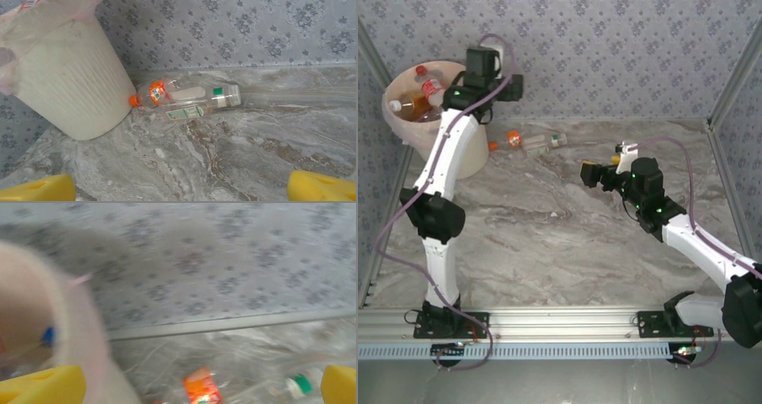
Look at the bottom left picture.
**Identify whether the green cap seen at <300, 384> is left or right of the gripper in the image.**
Right.

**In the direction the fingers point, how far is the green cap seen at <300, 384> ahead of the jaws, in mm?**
195 millimetres.

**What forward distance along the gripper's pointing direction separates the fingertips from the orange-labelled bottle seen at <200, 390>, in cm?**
18.7 centimetres.

